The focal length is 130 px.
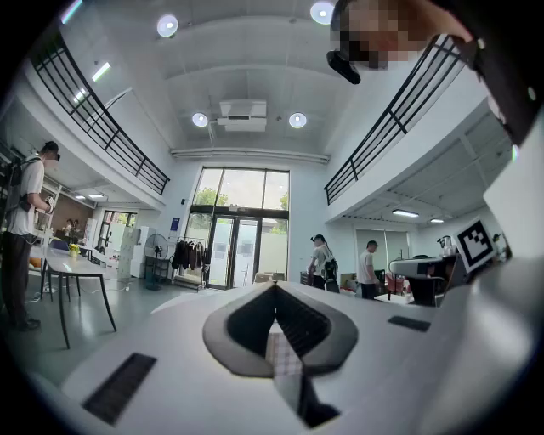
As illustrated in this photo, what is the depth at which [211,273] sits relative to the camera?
12.168 feet

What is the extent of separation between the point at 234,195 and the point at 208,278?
295.9 centimetres

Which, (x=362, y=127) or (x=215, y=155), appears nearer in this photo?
(x=362, y=127)

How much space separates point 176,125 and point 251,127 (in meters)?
3.26

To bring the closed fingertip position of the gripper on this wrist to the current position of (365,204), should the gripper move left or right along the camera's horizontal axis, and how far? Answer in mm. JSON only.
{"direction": "right", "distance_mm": 2587}

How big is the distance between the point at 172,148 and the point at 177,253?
13.818 ft

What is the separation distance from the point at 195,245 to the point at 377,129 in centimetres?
556.0

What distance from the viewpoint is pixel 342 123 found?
3124 mm

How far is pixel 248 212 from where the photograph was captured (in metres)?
4.28

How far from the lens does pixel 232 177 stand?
4776 mm

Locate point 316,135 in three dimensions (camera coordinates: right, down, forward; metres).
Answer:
(1.751, -3.284, 4.462)

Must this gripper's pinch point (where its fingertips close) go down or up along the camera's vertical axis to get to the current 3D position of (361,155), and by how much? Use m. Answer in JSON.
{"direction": "up", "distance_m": 1.588}

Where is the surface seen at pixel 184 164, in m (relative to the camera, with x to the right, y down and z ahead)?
(-3.679, -2.233, 4.534)

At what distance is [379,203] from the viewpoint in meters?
2.93

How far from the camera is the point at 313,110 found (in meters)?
3.57

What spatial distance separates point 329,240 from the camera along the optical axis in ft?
12.97

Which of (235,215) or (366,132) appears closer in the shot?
(366,132)

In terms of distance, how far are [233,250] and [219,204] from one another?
5.591 ft

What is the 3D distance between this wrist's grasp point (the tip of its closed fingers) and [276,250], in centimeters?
404.8

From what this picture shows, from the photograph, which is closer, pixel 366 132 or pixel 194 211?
pixel 366 132

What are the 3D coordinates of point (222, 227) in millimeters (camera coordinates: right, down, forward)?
(-1708, 331, 4165)

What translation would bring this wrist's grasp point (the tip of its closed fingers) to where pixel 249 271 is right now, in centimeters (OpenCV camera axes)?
(-73.4, 163.7, 368.5)

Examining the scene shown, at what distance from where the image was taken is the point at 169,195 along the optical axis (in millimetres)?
4061

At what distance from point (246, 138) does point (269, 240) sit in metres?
4.16

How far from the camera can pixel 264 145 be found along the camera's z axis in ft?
15.37
